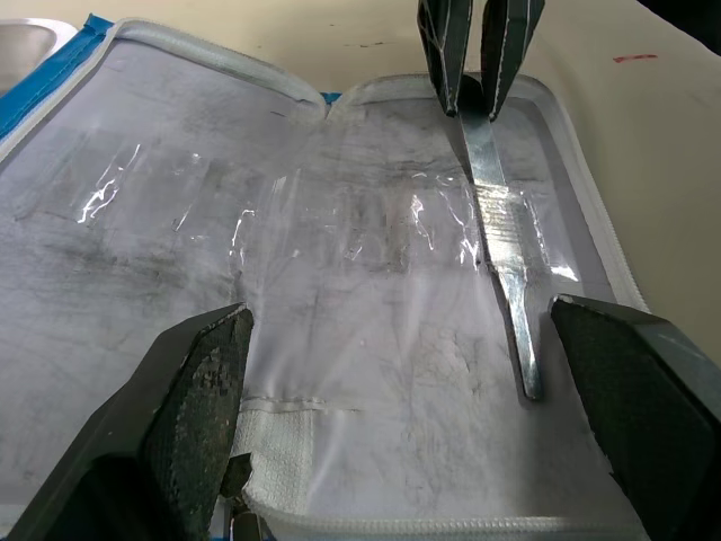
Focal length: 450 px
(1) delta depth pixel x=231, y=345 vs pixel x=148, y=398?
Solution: I'd say 2.1 centimetres.
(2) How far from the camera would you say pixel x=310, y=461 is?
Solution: Depth: 8.2 centimetres.
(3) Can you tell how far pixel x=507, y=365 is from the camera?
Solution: It's about 9.5 centimetres away.
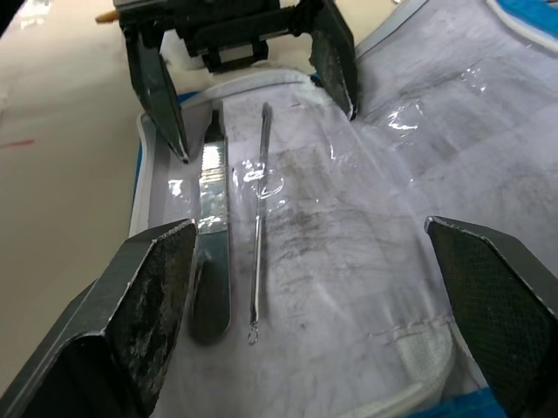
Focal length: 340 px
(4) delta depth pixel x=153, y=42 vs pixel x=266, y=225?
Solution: I'd say 3.4 centimetres.
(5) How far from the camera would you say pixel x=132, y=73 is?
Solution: Depth: 14.9 centimetres.
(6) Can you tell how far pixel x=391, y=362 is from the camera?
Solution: It's about 8.6 centimetres away.
